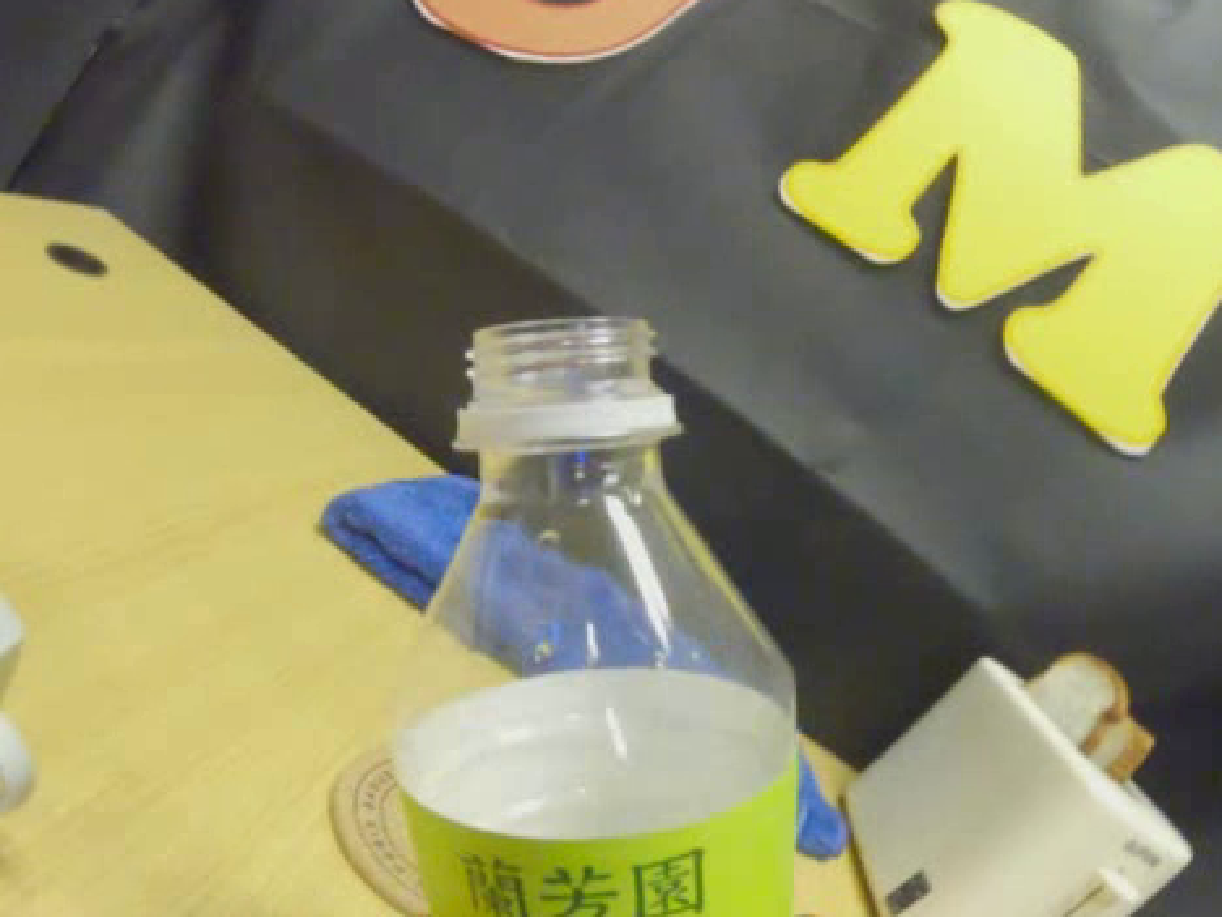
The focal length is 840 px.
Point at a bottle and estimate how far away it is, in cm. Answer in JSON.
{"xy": [596, 740], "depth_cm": 10.5}
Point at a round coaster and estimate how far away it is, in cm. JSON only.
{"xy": [366, 805], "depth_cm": 26.8}
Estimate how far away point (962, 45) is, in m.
0.54
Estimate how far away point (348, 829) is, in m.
0.25
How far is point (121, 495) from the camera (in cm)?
35.0
